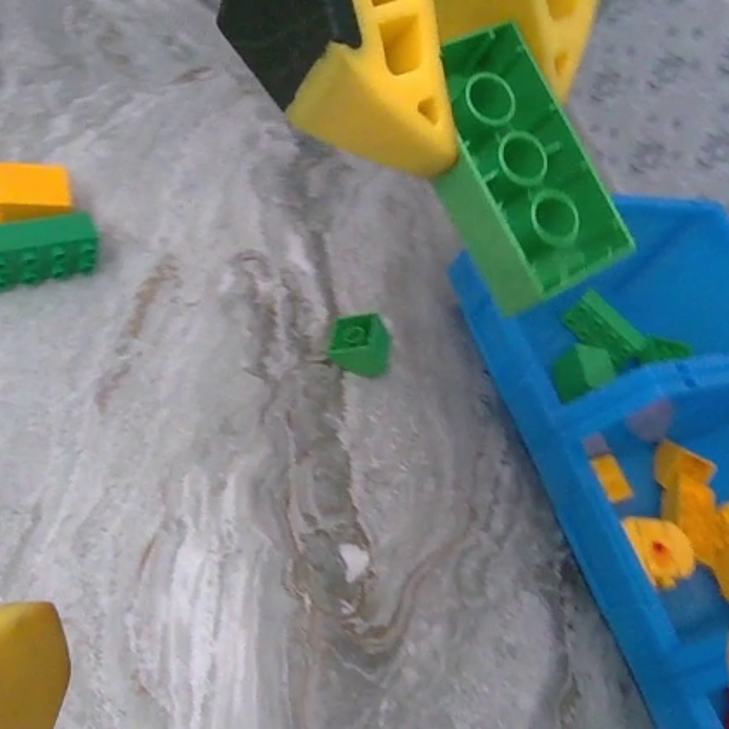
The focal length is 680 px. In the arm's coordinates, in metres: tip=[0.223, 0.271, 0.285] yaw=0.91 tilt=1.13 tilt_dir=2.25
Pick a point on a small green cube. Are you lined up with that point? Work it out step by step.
Small green cube: at (359, 343)
Going straight down, the gripper lands: below the picture
Gap right in the picture ≈ 0.086 m
Gap up in the picture ≈ 0.253 m
Picture right, in the arm's axes = (cos(yaw), sin(yaw)) = (cos(0.91), sin(0.91)) = (0.614, 0.790)
Picture up, in the arm's axes = (-sin(yaw), cos(yaw)) = (-0.790, 0.614)
Move = gap right × picture right + gap up × picture up = 0.086 × (0.614, 0.790) + 0.253 × (-0.790, 0.614) = (-0.147, 0.223) m
New position = tip + move = (0.223, 0.271) + (-0.147, 0.223) = (0.076, 0.494) m
Distance to move = √((-0.147)² + 0.223²) = 0.267 m
Lined up (within 0.02 m)? 0.267 ≥ 0.02, so no
